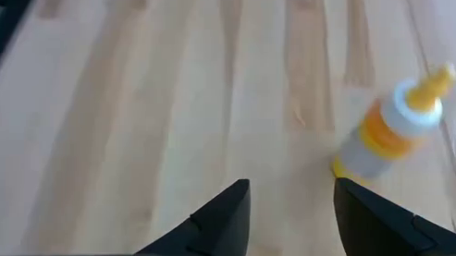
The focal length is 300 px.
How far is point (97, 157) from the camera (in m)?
0.216
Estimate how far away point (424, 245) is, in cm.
6.1
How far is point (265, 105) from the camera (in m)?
0.254
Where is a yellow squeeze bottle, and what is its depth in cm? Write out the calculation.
Position in the image: (404, 115)
Endpoints: (375, 101), (416, 143)
Size in pixels = √((416 − 375)² + (143 − 101)²) = 59 px
Physical size ≈ 3.2 cm
Depth = focal length × physical size ÷ size in pixels = 300 × 3.2 ÷ 59 = 16.3 cm
